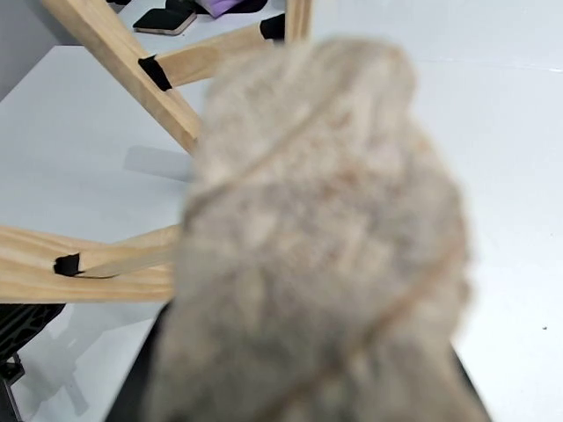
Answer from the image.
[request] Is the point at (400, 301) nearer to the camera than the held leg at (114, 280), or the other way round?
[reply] The point at (400, 301)
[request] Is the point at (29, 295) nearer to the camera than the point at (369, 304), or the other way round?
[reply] The point at (369, 304)
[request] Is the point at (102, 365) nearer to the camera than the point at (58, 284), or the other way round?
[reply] The point at (58, 284)
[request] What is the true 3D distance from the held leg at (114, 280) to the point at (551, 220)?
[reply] 33.3 cm
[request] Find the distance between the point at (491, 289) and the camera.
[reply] 21.6 cm
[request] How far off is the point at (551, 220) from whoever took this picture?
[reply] 22.8 cm
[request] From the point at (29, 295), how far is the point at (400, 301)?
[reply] 14.5 cm
